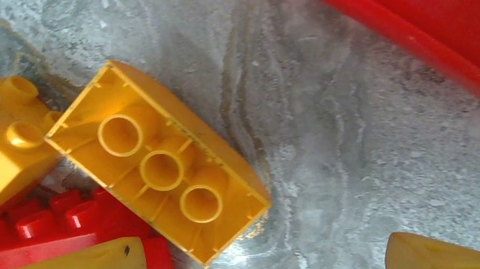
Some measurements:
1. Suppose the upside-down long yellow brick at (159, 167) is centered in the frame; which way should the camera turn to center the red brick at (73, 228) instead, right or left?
Left
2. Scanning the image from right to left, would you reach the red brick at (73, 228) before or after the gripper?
After
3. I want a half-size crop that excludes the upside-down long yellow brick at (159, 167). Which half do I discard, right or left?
Left
